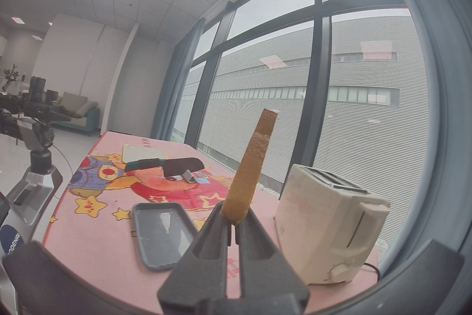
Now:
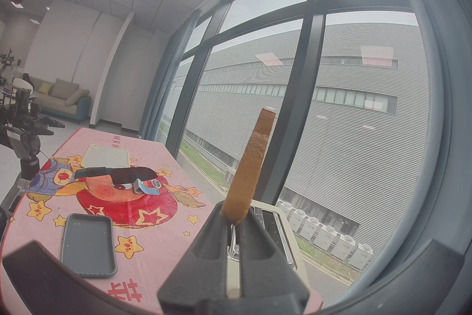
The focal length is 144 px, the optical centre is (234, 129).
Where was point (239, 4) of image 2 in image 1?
[243, 10]
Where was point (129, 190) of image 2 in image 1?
[181, 181]
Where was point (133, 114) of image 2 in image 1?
[143, 124]
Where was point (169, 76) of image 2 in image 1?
[179, 84]
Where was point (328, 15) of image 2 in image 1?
[332, 17]
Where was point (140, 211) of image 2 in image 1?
[201, 197]
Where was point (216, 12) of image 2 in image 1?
[222, 19]
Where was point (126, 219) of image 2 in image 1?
[193, 204]
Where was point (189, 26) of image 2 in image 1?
[196, 34]
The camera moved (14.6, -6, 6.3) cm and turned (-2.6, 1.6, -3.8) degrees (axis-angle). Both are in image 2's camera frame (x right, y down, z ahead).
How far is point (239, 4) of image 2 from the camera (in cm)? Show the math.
In image 1: (243, 10)
Lens distortion: too large to triangulate
Depth ≈ 158.0 cm
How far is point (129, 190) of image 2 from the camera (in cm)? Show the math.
In image 1: (181, 181)
Lens distortion: too large to triangulate
Depth ≈ 38.6 cm
